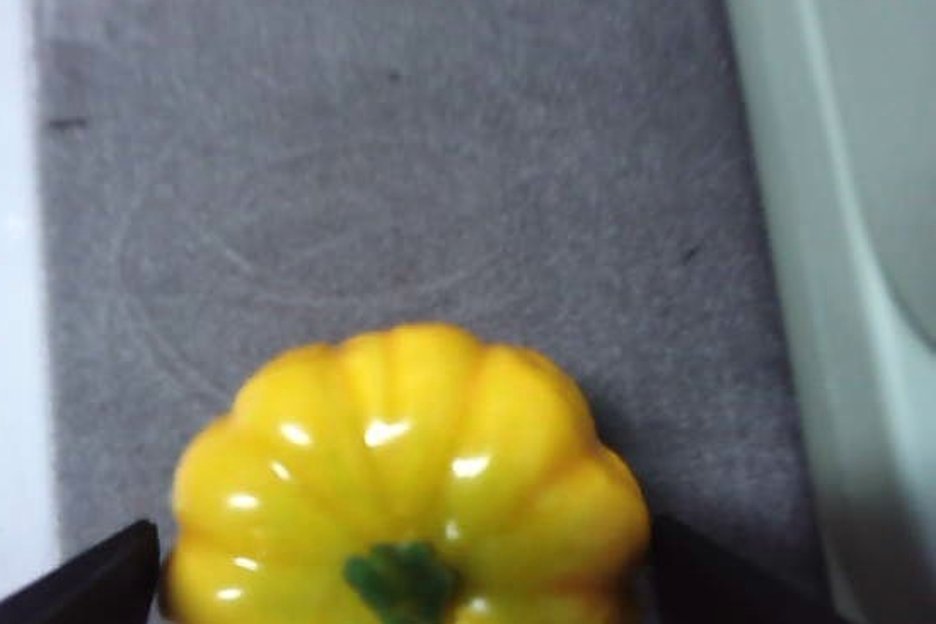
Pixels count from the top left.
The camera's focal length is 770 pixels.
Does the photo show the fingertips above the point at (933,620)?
Yes.
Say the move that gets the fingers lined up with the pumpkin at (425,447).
It needs 0.002 m right and 0.021 m up.
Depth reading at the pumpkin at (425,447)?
I'd estimate 0.110 m.
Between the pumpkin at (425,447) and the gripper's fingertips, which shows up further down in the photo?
The gripper's fingertips are further down in the photo.
